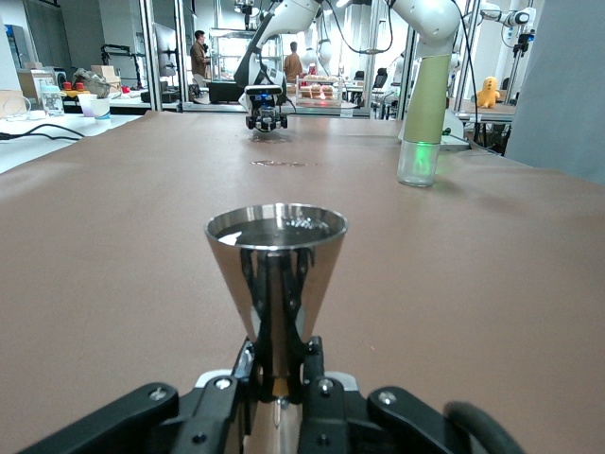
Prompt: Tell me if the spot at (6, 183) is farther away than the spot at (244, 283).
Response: Yes

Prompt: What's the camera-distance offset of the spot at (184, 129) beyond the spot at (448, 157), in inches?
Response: ~9.9 in

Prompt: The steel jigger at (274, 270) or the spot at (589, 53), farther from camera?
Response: The spot at (589, 53)

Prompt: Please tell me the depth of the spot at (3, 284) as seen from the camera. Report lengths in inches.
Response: ~13.5 in

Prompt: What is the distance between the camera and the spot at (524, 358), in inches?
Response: ~11.0 in

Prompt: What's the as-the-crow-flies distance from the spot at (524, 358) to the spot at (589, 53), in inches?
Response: ~67.3 in

